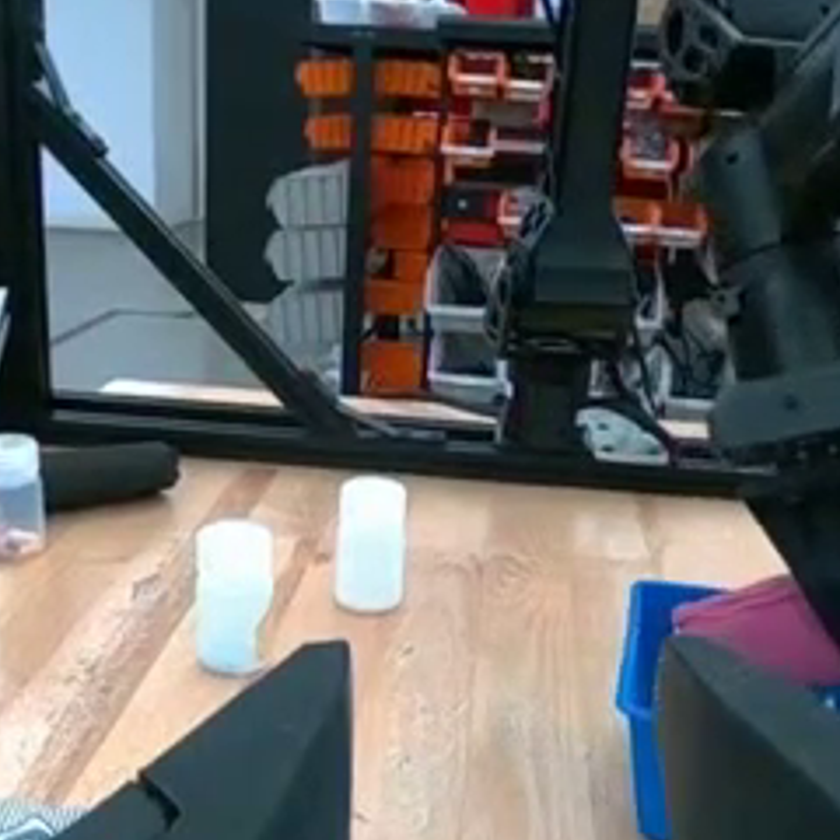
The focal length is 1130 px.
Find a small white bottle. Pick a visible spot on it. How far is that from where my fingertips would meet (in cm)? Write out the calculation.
Where the fingertips would meet: at (508, 682), depth ≈ 10.9 cm
Small white bottle: at (8, 453), depth ≈ 60.0 cm
Ahead = object depth - fingertip depth = 60.0 - 10.9 = 49.1 cm
Right of the fingertips ≈ -21.8 cm
Down from the fingertips ≈ -3.8 cm
Straight-line distance = √(ahead² + right² + down²) = √(49.1² + (-21.8)² + (-3.8)²) = 53.9 cm
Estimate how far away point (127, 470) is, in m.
0.685
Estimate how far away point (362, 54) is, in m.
2.423
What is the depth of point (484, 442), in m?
0.768
